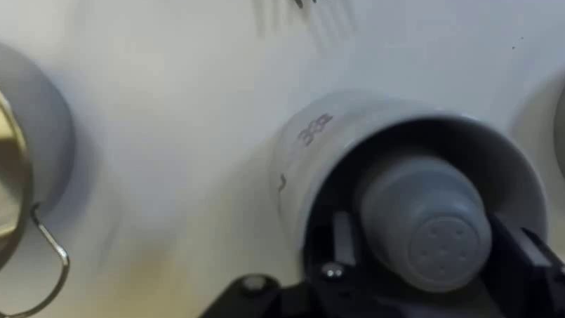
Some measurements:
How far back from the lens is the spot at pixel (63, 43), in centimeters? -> 22.1 cm
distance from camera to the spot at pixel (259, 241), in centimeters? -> 24.2 cm
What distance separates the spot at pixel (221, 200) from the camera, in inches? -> 9.4 in
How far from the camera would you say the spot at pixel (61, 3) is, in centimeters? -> 21.8 cm
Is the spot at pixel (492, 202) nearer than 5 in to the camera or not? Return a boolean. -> false
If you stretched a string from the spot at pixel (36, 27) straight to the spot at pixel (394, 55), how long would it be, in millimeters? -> 150 mm
